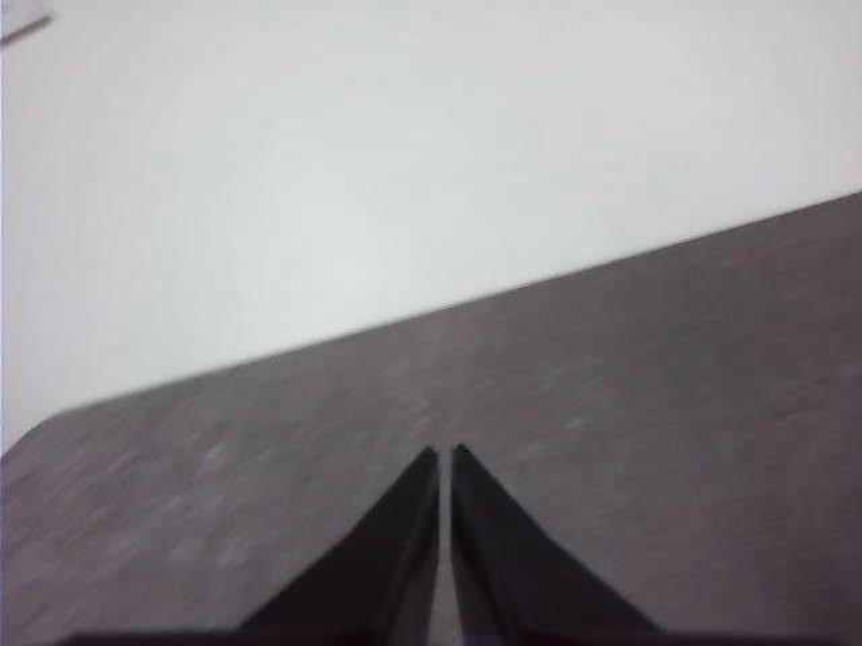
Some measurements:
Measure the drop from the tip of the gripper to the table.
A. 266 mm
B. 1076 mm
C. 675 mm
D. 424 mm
A

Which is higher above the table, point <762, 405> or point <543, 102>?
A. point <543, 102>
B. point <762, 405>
A

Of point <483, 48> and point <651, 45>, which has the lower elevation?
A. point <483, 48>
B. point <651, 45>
B

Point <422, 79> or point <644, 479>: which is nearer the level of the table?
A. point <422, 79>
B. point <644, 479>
B

